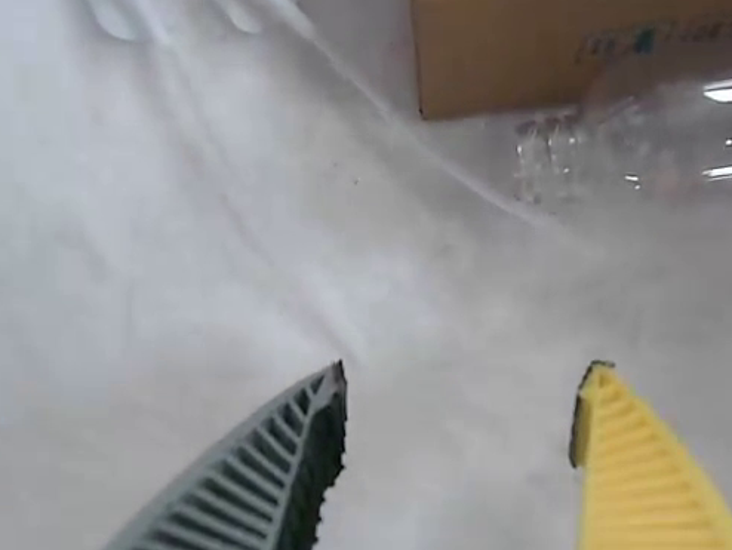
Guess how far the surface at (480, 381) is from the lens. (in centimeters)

16.5 centimeters

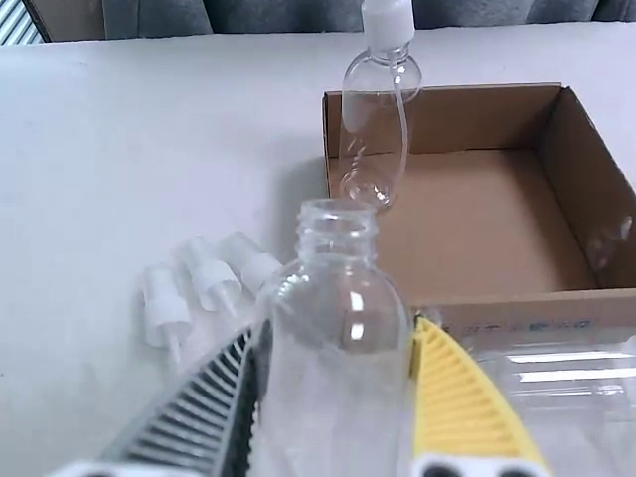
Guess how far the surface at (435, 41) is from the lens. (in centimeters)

51.1 centimeters

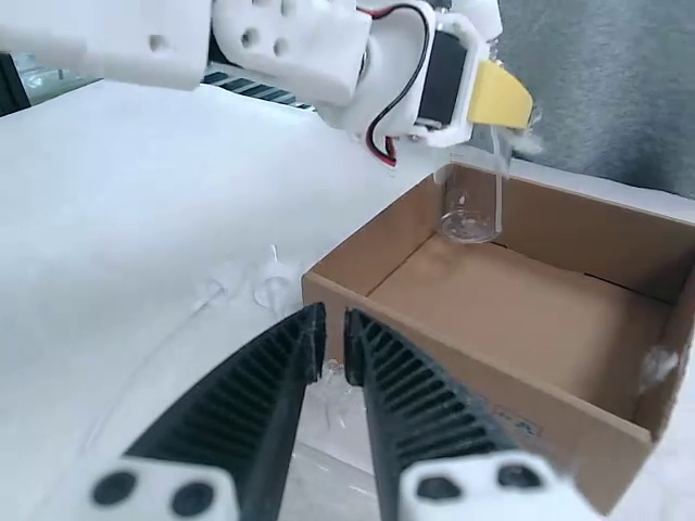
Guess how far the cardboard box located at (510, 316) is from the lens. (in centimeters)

35.1 centimeters

